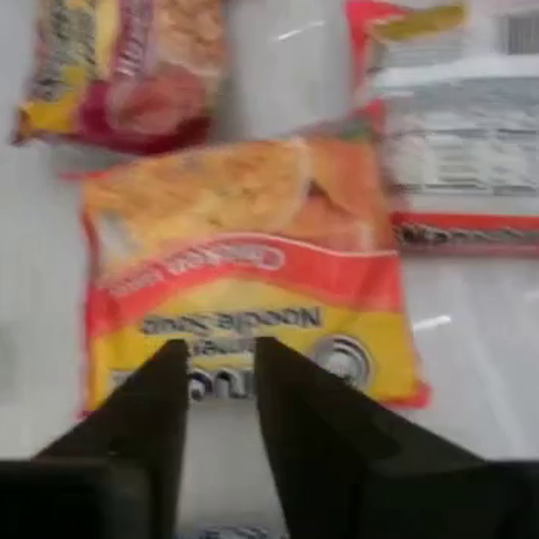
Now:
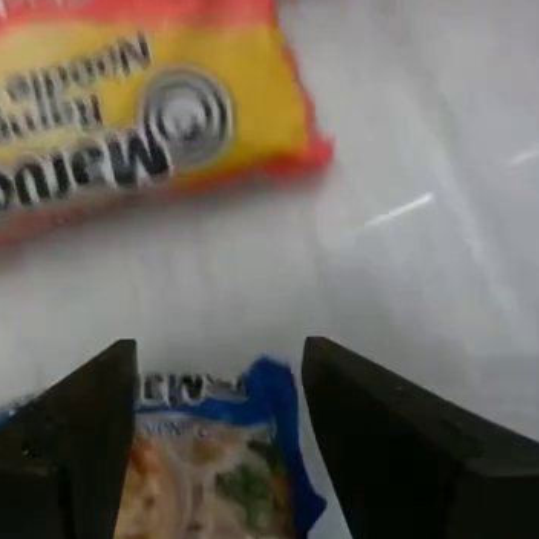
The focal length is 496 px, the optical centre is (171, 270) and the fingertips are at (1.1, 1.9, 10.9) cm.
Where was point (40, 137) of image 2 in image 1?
[236, 356]
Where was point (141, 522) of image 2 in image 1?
out of view
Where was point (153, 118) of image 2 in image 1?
[320, 363]
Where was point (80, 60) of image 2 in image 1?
[271, 314]
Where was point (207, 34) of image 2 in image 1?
[361, 317]
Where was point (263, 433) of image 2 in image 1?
out of view
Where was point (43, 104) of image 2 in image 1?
[242, 336]
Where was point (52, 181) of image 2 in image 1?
[241, 389]
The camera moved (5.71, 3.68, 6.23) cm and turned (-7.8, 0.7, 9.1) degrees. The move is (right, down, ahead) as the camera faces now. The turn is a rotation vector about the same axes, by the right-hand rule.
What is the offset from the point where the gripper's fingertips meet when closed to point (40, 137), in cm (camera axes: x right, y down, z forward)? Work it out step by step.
In image 1: (236, 356)
Lens distortion: small
Corrected for the turn = (236, 356) rotated by (7.8, -0.7, -9.1) degrees = (236, 277)
Disparity in x = 236 - 40 = 196 px
Pixels from centre = 236 - 171 = 65 px
Depth = (focal length × move right - pixels from centre × move ahead) / disparity = (496 × 5.71 - 65 × 6.23) / 196 = (2832.16 - 404.95) / 196 = 2427.21 / 196 = 12.4 cm
Right of the camera = (x - centre x) × depth / focal length = (40 - 171) × 12.4 / 496 = -3.3 cm
Down from the camera = (y - centre y) × depth / focal length = (137 - 270) × 12.4 / 496 = -3.3 cm
Offset = (right, down, depth) - fingertips = (-3.3, -3.3, 12.4) - (1.1, 1.9, 10.9) = (-4.4, -5.2, 1.5) cm
Between the fingers? no
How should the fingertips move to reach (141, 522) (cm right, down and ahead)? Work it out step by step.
In image 1: out of view, so can't triangulate
Estimated depth ≈ 10.5 cm
Right of the camera = (x - centre x) × depth / focal length = (141 - 171) × 10.5 / 496 = -0.6 cm
Down from the camera = (y - centre y) × depth / focal length = (522 - 270) × 10.5 / 496 = 5.3 cm
Offset = (right, down, depth) - fingertips = (-0.6, 5.3, 10.5) - (1.1, 1.9, 10.9) = (-1.7, 3.4, -0.4) cm
Between the fingers? no
